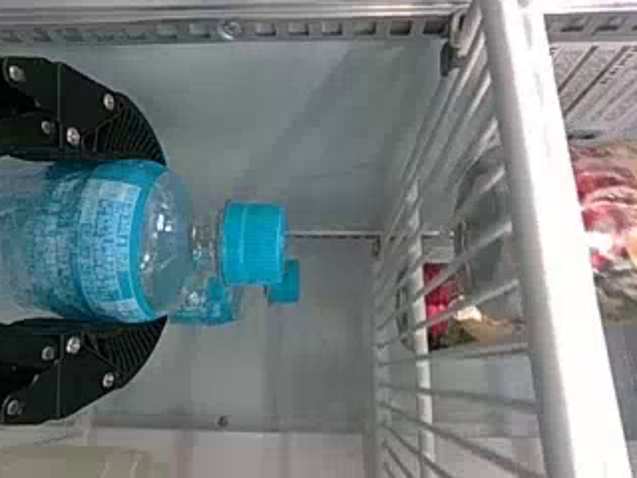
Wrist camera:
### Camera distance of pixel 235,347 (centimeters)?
around 45 cm

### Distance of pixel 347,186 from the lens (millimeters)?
around 334 mm

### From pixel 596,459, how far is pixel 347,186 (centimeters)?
around 26 cm

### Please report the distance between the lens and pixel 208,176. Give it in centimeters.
around 32 cm

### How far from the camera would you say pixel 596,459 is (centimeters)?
around 9 cm

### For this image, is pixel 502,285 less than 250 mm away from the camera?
yes

